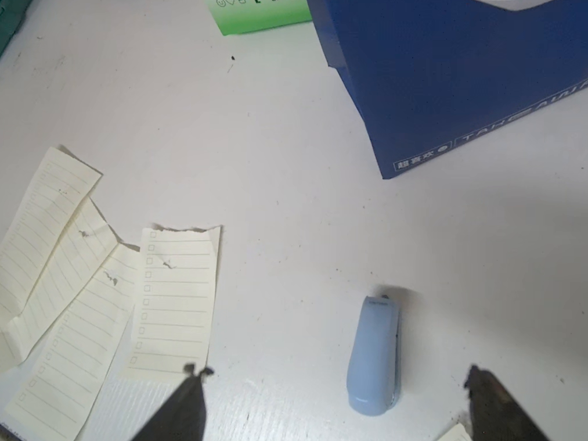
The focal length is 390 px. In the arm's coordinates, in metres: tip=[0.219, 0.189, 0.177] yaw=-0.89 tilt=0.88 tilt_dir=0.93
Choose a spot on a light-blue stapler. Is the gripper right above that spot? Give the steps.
Light-blue stapler: at (374, 354)
Spot straight below the gripper: (406, 366)
Error right in the picture ≈ -0.015 m
Error up in the picture ≈ 0.007 m
Picture right, in the arm's axes = (cos(yaw), sin(yaw)) = (cos(-0.89), sin(-0.89)) = (0.629, -0.777)
Picture up, in the arm's axes = (-sin(yaw), cos(yaw)) = (0.777, 0.629)
Move = error right × picture right + error up × picture up = -0.015 × (0.629, -0.777) + 0.007 × (0.777, 0.629) = (-0.004, 0.016) m
Goal = tip + move = (0.219, 0.189) + (-0.004, 0.016) = (0.215, 0.205) m
Length of the move = √((-0.004)² + 0.016²) = 0.016 m
Lined up (within 0.02 m)? 0.016 < 0.02, so yes
